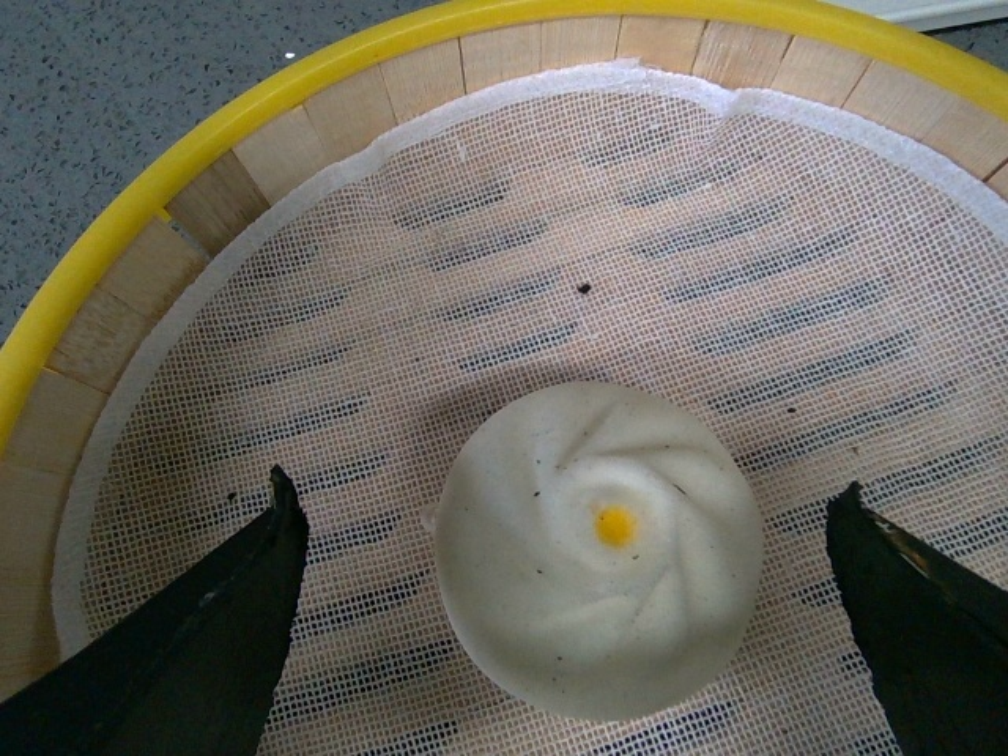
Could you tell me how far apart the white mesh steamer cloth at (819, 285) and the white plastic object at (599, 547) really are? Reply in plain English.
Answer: Straight-line distance, the white mesh steamer cloth at (819, 285) to the white plastic object at (599, 547): 91 millimetres.
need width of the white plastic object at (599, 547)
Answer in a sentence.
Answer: Width-wise, the white plastic object at (599, 547) comes in at 53 millimetres.
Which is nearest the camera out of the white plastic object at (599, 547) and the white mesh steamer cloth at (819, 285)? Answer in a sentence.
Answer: Measured from the camera, the closer of the white plastic object at (599, 547) and the white mesh steamer cloth at (819, 285) is the white plastic object.
